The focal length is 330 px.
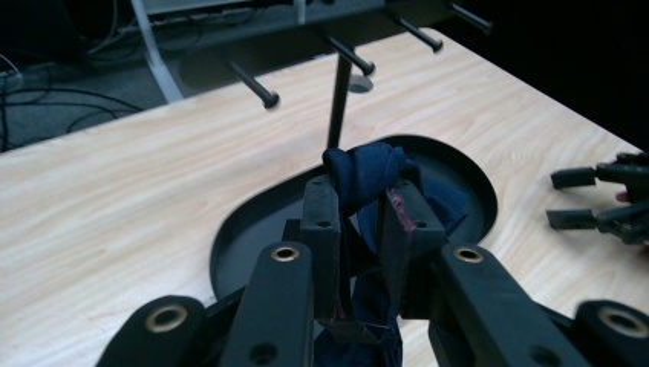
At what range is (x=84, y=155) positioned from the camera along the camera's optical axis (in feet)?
1.204

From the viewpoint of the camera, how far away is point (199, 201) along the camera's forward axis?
34.1 cm

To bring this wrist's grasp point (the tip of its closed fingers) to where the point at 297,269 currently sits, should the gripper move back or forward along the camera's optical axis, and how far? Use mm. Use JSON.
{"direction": "back", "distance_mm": 47}

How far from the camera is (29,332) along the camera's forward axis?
0.252 meters

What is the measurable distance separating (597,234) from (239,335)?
0.436 metres

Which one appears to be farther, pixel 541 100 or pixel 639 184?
pixel 541 100

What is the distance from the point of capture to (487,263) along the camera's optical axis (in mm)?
67

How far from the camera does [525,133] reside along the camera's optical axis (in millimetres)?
455

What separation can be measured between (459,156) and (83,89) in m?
1.614

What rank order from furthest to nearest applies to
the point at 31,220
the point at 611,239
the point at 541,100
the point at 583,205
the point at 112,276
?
1. the point at 541,100
2. the point at 583,205
3. the point at 611,239
4. the point at 31,220
5. the point at 112,276

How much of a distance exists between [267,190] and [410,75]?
1.097 ft

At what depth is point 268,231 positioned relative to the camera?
0.322 metres

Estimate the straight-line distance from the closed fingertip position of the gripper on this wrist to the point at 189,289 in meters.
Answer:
0.228

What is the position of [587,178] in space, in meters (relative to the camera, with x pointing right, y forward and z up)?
(0.296, 0.368, 0.005)

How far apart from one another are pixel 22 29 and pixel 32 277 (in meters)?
1.480

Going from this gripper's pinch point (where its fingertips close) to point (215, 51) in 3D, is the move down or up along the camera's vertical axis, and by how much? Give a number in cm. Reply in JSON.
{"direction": "up", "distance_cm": 7.2}

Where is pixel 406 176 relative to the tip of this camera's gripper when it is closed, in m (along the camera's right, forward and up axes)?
(0.018, 0.004, 0.009)

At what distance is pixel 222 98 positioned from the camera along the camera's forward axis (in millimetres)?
450

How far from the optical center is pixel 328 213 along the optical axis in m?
0.083

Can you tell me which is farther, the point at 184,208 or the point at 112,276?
the point at 184,208

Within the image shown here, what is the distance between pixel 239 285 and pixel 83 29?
5.964ft

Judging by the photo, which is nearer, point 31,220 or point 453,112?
point 31,220

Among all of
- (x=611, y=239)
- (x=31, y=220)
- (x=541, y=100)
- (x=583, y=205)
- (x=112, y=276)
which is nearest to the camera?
(x=112, y=276)

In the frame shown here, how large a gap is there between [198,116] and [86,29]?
160.1cm

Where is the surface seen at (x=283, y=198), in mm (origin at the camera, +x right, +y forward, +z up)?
(-40, 339, -15)

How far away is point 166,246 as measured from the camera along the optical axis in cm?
30.6

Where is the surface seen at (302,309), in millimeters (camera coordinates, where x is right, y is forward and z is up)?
(-3, 55, -21)
